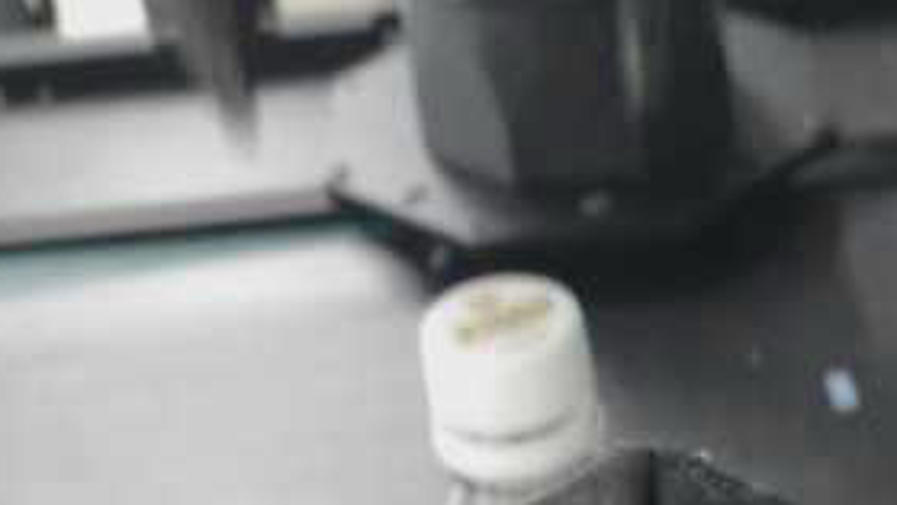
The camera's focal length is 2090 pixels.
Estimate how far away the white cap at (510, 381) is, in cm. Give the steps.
True size ≈ 4.0 cm
Edges: (497, 278), (524, 485)
Size in the image = √((524 − 497)² + (485 − 278)²) = 209 px
Distance from the camera = focal length × true size / size in the image = 2090 × 4.0 / 209 = 40.0 cm
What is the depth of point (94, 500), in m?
0.70
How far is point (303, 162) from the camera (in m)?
0.89
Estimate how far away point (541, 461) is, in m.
0.39
